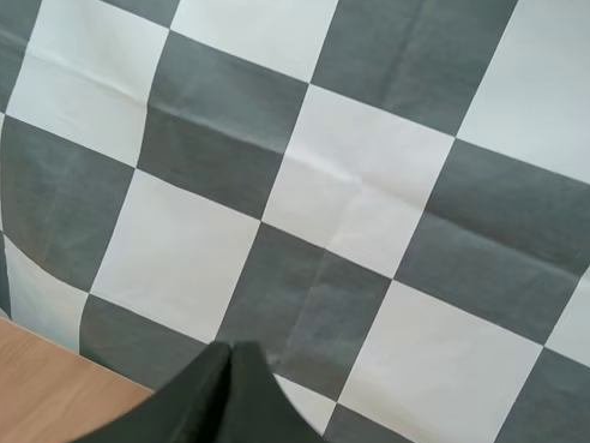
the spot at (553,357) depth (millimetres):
447
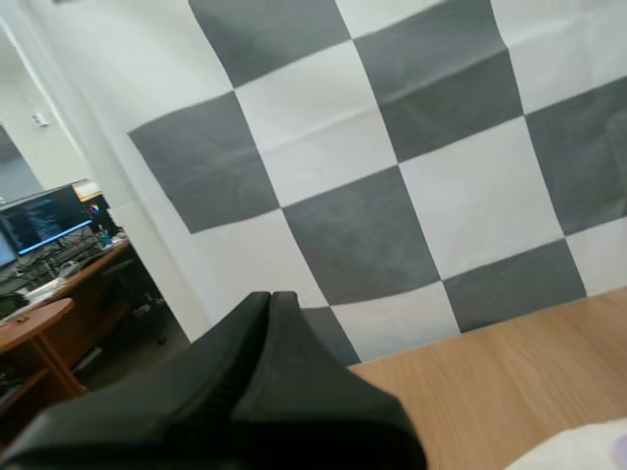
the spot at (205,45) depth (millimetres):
440
